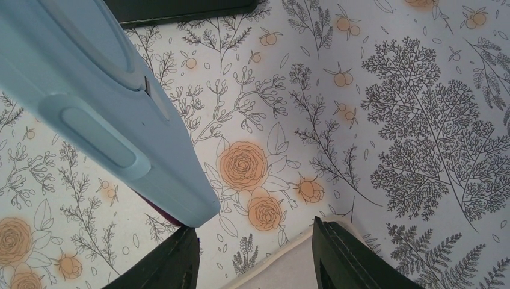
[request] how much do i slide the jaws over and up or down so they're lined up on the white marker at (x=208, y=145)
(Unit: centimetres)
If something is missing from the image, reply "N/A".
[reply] N/A
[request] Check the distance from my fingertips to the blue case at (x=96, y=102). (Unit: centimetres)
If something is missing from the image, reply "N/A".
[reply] 6.9 cm
